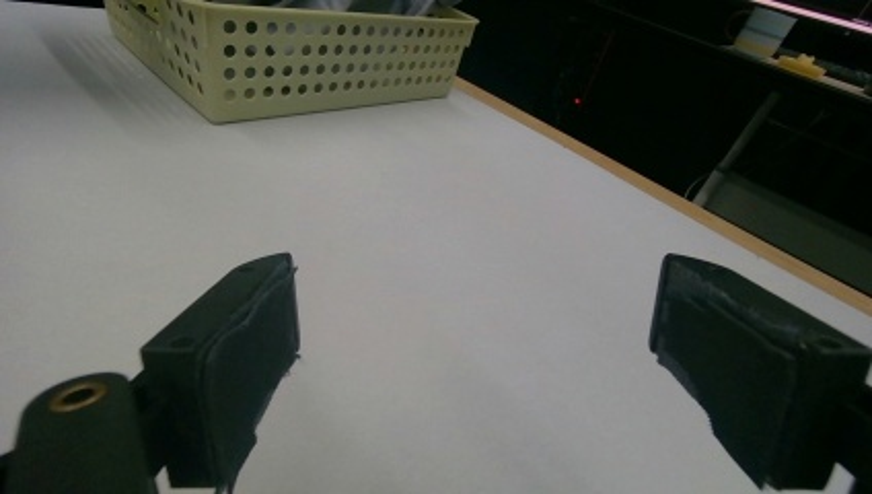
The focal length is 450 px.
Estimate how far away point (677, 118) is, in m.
1.627
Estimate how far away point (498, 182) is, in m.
0.368
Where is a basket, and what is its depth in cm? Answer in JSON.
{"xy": [258, 62], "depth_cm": 31.8}
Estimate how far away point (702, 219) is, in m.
0.453
